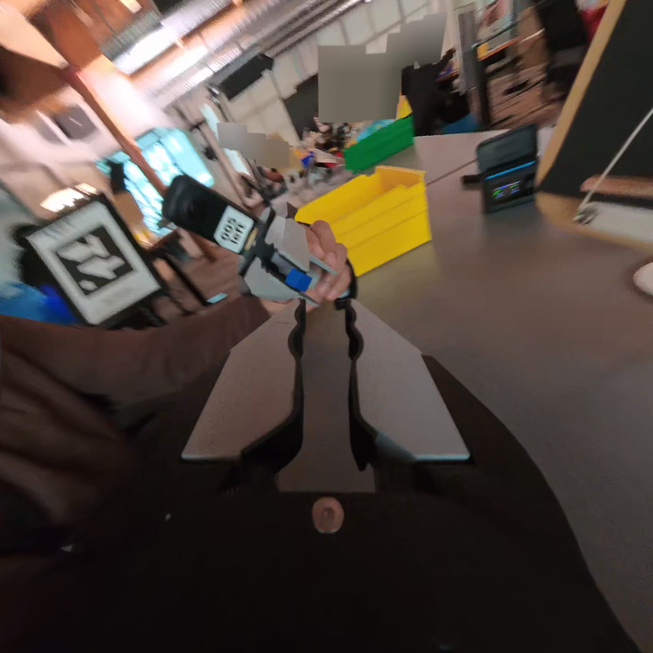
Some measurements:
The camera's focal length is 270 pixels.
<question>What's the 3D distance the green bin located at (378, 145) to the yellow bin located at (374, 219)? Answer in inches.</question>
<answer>35.6 in.</answer>
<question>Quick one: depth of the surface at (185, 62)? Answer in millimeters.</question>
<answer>4575 mm.</answer>
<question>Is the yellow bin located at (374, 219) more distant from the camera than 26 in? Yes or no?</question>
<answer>No.</answer>
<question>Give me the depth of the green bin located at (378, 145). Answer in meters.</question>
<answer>1.089 m.</answer>
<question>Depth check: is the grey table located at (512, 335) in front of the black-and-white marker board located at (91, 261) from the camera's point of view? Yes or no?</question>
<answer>Yes.</answer>
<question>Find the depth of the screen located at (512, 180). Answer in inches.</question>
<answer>15.0 in.</answer>
